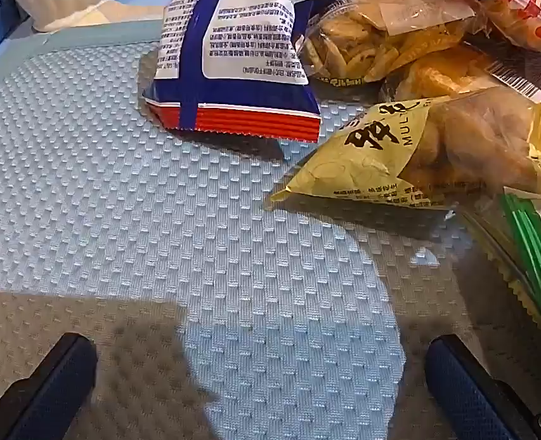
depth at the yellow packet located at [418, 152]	11.9 centimetres
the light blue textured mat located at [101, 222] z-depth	13.3 centimetres
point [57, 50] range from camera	20.7 centimetres
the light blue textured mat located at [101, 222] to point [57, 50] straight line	15.3 centimetres
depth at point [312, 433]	9.5 centimetres
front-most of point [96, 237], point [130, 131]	point [96, 237]
